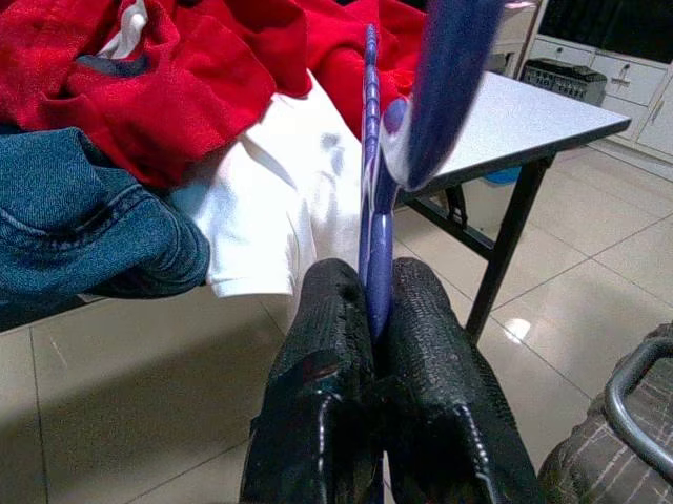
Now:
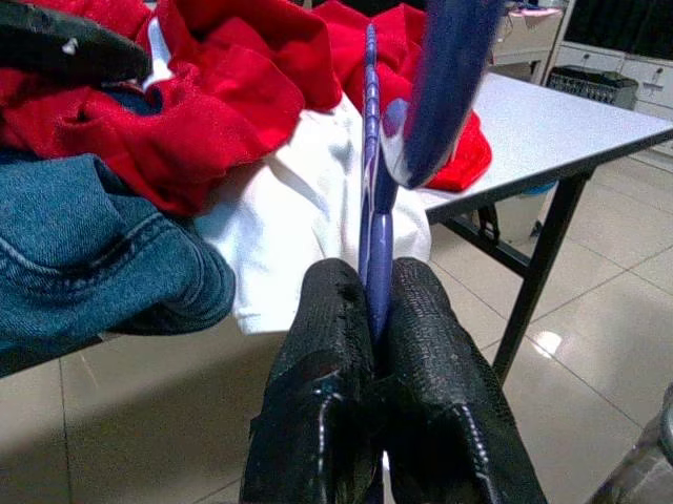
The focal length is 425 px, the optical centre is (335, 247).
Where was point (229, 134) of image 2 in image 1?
[205, 113]
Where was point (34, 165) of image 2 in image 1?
[20, 136]
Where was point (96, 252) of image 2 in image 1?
[80, 217]
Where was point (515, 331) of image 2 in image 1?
[480, 312]
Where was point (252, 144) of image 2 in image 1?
[226, 123]
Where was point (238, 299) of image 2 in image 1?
[212, 266]
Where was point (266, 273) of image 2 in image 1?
[239, 243]
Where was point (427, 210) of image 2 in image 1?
hidden
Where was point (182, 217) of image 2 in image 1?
[159, 189]
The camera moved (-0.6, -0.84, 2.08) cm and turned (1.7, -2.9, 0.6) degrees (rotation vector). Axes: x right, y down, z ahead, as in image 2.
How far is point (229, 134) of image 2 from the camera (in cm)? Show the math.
Match in image 1: (205, 113)
Lens distortion: small
With the camera's turn undone = (205, 113) rotated by (-1.7, 2.9, -0.6) degrees = (228, 130)
Parallax in y = 130 - 134 = -4 px, too small to triangulate
Depth ~ 20.3 cm
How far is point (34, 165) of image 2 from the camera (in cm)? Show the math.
Match in image 1: (20, 136)
Lens distortion: small
With the camera's turn undone = (20, 136) rotated by (-1.7, 2.9, -0.6) degrees = (53, 156)
Parallax in x = 53 - 34 = 19 px
Pixels from centre = 53 - 335 = -282 px
Depth = (focal length * move right - pixels from centre * move ahead) / parallax = (425 * (-0.6) - (-282) * 2.08) / 19 = (-255 - (-586.56)) / 19 = 331.56 / 19 = 17.5 cm
